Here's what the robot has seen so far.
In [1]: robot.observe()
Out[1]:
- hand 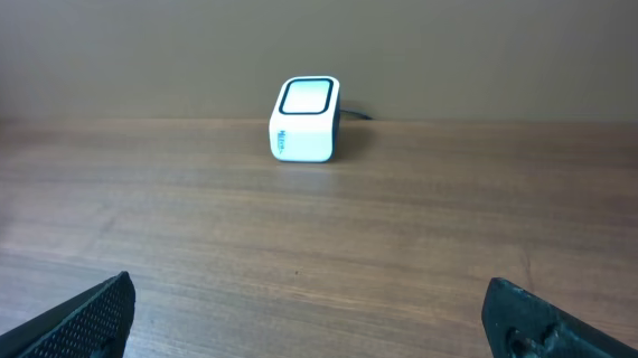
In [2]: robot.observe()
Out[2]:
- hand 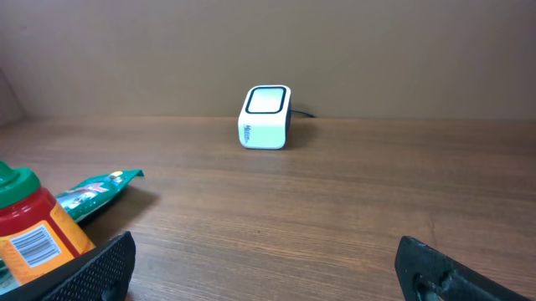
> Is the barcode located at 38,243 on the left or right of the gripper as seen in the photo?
Left.
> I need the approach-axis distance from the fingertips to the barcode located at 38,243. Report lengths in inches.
4.0 in.
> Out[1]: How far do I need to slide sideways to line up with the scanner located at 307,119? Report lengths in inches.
0.2 in to the left.
